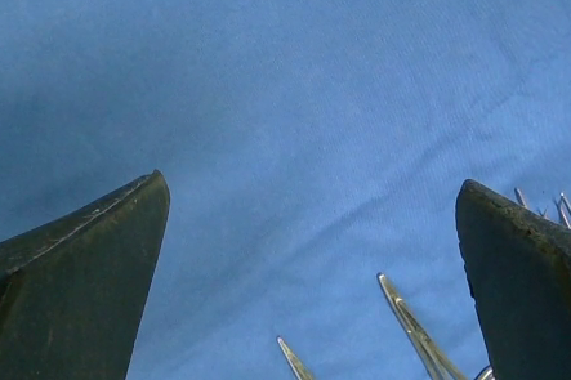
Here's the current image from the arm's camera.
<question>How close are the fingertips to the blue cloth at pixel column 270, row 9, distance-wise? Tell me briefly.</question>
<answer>0.110 m away.</answer>
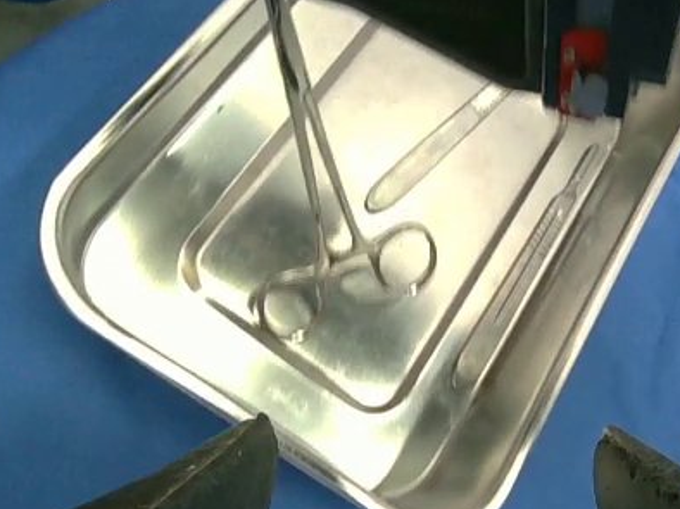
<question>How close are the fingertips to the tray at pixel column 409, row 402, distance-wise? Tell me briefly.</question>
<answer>0.108 m away.</answer>
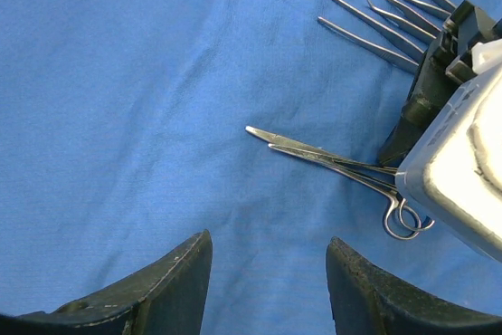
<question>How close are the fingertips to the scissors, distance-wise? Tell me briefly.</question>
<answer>0.113 m away.</answer>
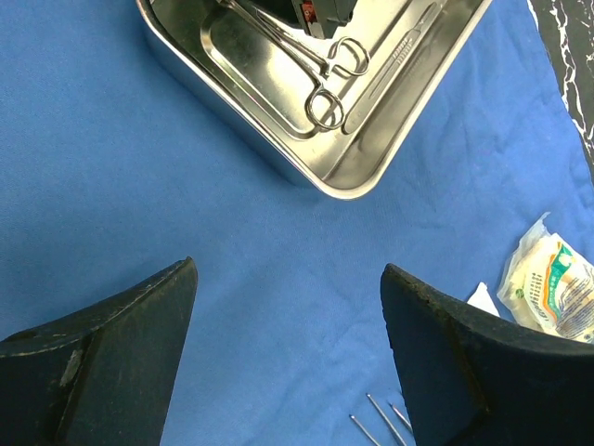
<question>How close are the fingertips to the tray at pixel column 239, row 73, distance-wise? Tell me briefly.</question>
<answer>0.131 m away.</answer>
